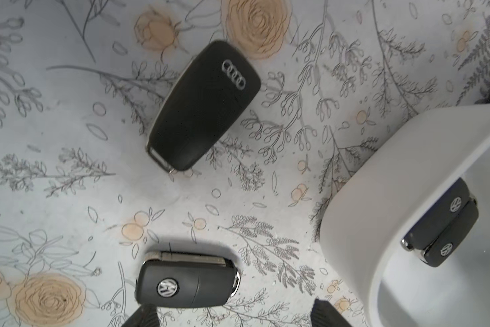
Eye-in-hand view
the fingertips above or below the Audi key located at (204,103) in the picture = Below.
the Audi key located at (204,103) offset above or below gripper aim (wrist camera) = 0.07 meters up.
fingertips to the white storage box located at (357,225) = 0.09 meters.
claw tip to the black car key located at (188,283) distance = 0.06 meters.
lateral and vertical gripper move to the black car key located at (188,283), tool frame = 0.03 meters left, then 0.03 meters down.
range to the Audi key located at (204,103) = 0.11 meters.
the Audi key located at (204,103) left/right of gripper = Left.
